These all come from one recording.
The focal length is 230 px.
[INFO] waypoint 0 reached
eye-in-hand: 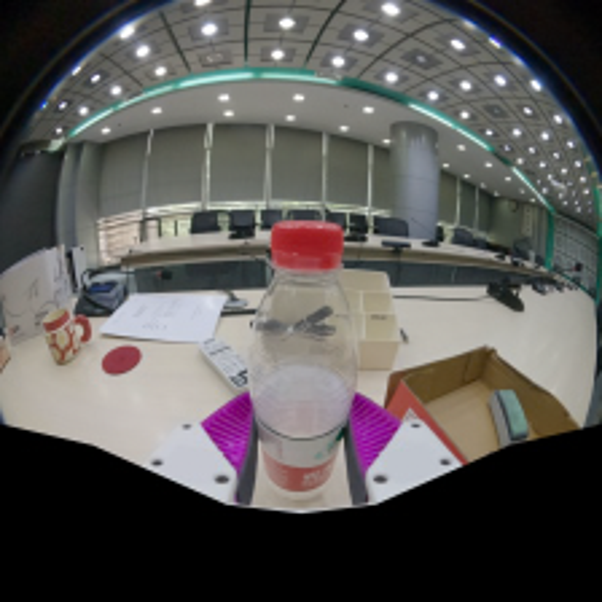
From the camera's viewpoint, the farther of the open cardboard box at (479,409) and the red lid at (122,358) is the red lid.
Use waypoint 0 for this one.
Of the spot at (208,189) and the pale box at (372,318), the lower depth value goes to the pale box at (372,318).
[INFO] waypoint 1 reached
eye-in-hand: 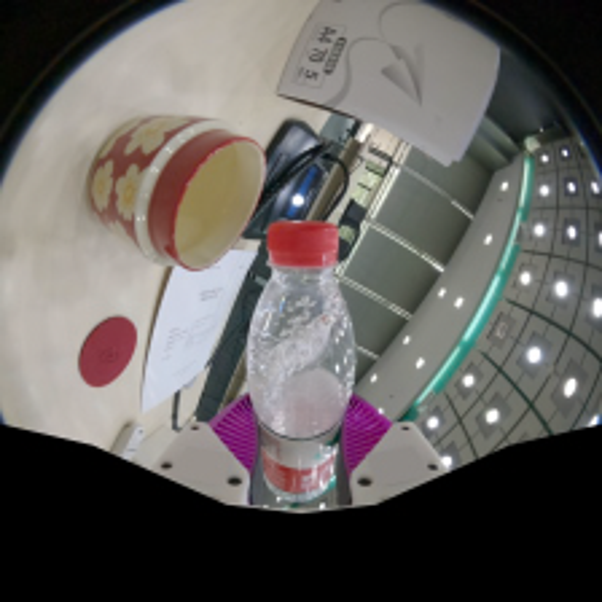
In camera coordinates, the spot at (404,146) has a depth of 3.5 meters.
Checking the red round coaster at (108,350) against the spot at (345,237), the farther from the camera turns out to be the spot at (345,237).
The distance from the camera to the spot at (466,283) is 3.1 meters.
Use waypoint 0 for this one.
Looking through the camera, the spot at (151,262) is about 1.5 meters away.
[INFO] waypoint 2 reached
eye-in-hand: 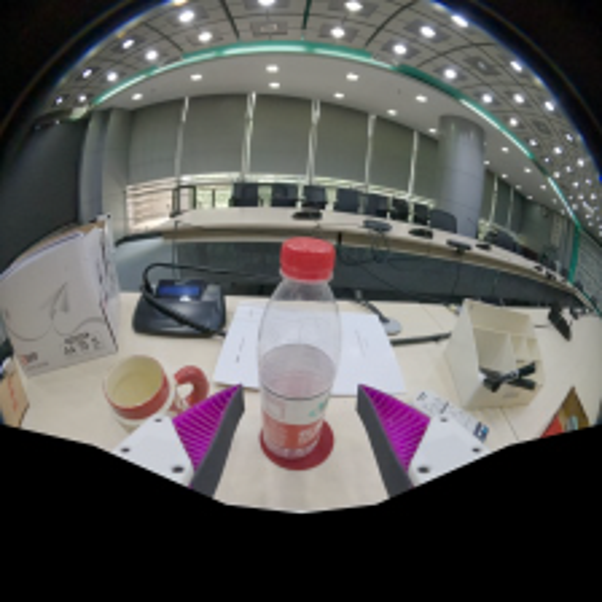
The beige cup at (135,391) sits 0.2 meters from the camera.
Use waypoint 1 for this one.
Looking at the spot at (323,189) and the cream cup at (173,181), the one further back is the spot at (323,189).
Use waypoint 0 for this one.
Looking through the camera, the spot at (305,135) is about 4.3 meters away.
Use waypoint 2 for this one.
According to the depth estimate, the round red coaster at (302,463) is 0.2 meters from the camera.
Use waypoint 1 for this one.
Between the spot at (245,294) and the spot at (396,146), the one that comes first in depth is the spot at (245,294).
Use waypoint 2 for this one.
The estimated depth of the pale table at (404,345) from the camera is 0.4 meters.
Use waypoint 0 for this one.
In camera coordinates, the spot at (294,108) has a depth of 3.1 meters.
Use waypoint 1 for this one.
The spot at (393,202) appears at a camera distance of 4.1 meters.
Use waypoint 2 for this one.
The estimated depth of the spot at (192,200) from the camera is 3.8 meters.
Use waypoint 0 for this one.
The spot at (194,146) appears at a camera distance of 3.6 meters.
